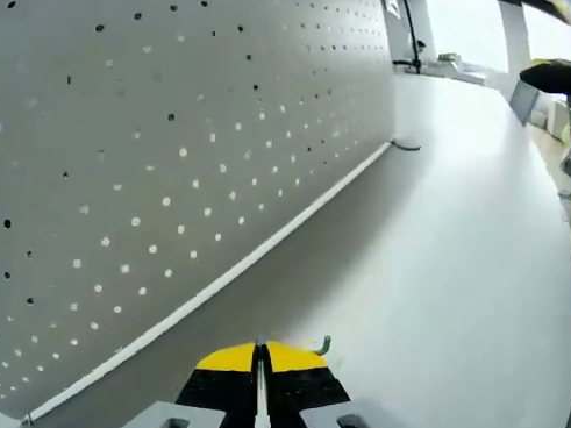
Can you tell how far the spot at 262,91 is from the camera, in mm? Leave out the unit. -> 188
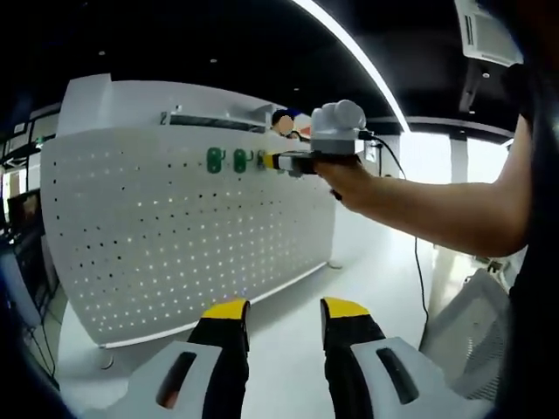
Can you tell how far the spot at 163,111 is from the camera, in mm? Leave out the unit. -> 1969
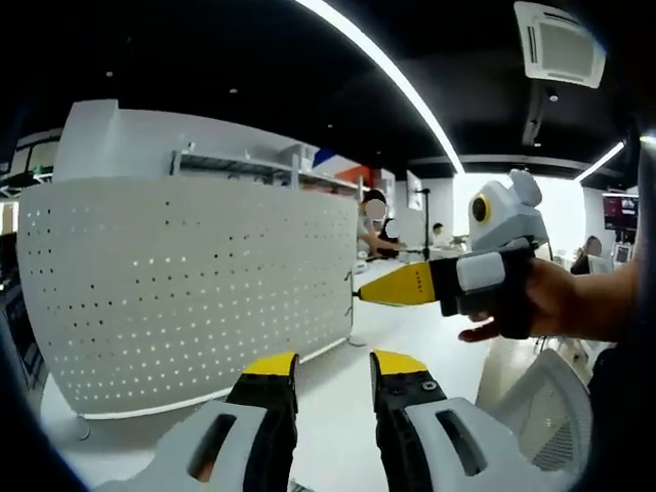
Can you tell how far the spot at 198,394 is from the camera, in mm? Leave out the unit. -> 265
